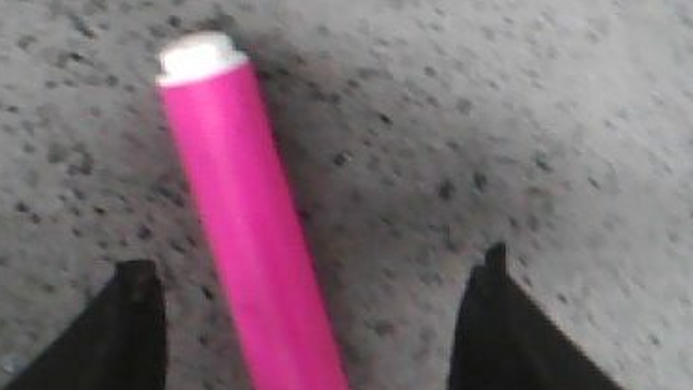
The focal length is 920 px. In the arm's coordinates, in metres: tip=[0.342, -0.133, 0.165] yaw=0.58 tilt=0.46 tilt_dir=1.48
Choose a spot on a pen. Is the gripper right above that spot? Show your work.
Pen: at (261, 272)
Going straight down, the gripper lands at: (242, 265)
Offset right in the image ~ 0.003 m
Offset up in the image ~ -0.001 m
Image right, in the arm's axes = (cos(yaw), sin(yaw)) = (cos(0.58), sin(0.58)) = (0.836, 0.548)
Image up, in the arm's axes = (-sin(yaw), cos(yaw)) = (-0.548, 0.836)
Move = offset right * image right + offset up * image up = 0.003 * (0.836, 0.548) + (-0.001) * (-0.548, 0.836) = (0.003, 0.001) m
Goal = tip + move = (0.342, -0.133) + (0.003, 0.001) = (0.345, -0.132) m
Distance to move = sqrt(0.003**2 + 0.001**2) = 0.003 m
Lined up (within 0.02 m)? 0.003 < 0.02, so yes
